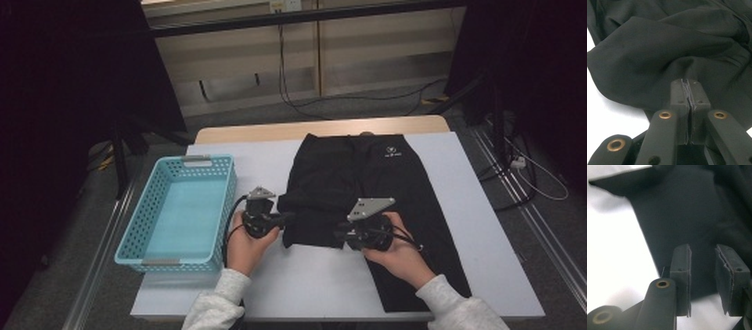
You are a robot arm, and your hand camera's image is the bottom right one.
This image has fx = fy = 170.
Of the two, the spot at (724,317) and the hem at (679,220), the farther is the hem at (679,220).
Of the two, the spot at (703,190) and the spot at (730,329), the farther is the spot at (703,190).
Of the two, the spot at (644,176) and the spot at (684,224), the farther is the spot at (644,176).
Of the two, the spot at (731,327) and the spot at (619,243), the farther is the spot at (619,243).
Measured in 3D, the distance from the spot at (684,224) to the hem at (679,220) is 0.007 m.
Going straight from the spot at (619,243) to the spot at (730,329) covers 0.116 m.
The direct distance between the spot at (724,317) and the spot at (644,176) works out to 0.148 m.
